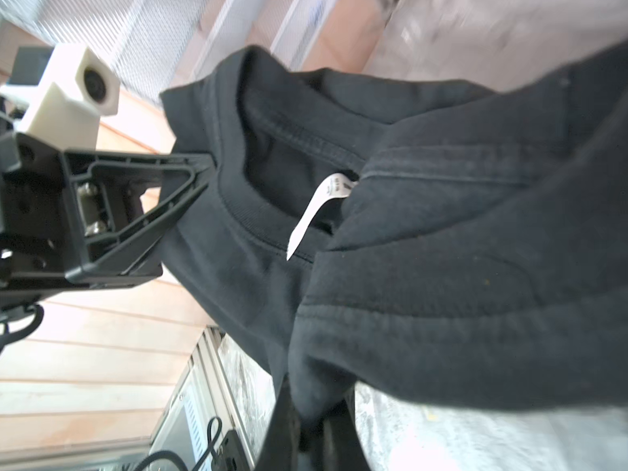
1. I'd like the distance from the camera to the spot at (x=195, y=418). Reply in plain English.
Along the camera's viewing axis, the spot at (x=195, y=418) is 51.0 cm out.
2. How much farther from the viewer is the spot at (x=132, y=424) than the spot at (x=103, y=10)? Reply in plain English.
Subtracting the depth of the spot at (x=103, y=10) from that of the spot at (x=132, y=424) gives 27.1 cm.
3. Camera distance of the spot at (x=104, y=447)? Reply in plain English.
The spot at (x=104, y=447) is at a depth of 54.9 cm.
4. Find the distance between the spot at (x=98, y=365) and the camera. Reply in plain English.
The depth of the spot at (x=98, y=365) is 50.0 cm.
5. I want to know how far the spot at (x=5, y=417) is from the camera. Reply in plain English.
From where the picture was taken, the spot at (x=5, y=417) is about 43.9 cm away.
